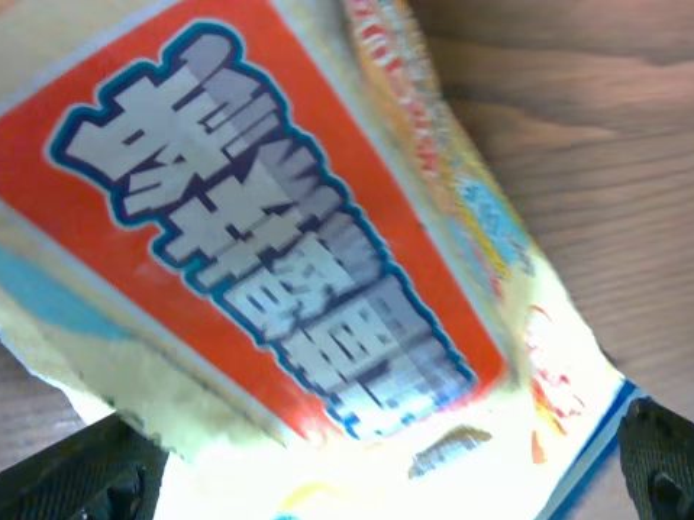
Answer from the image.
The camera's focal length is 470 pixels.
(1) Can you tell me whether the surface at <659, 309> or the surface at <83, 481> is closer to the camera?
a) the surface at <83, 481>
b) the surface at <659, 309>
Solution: a
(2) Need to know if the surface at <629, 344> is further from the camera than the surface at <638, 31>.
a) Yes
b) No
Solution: a
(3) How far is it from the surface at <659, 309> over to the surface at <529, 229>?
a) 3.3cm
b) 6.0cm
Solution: b
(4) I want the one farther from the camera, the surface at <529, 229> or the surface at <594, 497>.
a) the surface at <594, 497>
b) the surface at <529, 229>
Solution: a
